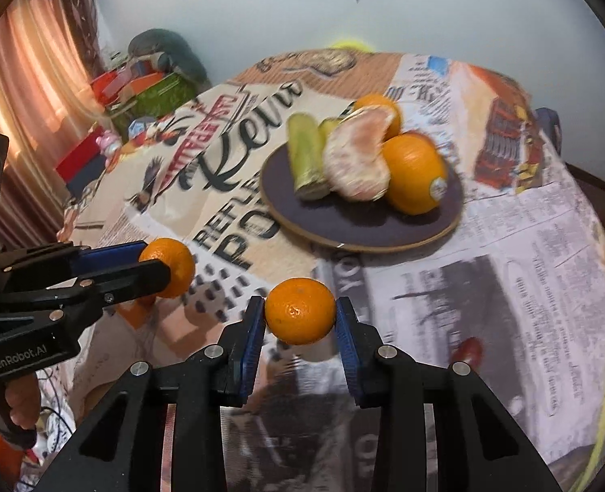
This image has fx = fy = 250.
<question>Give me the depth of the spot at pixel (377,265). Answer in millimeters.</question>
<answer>174 millimeters or so.</answer>
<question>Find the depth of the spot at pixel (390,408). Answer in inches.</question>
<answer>It's about 2.1 inches away.</answer>
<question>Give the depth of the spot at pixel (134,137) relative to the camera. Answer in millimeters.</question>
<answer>Maybe 322 millimeters.</answer>
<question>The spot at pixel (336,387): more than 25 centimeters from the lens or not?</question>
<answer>no</answer>
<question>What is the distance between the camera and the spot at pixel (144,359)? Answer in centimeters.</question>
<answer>Its depth is about 14.9 centimeters.</answer>
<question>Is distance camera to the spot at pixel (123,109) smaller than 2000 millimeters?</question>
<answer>yes</answer>
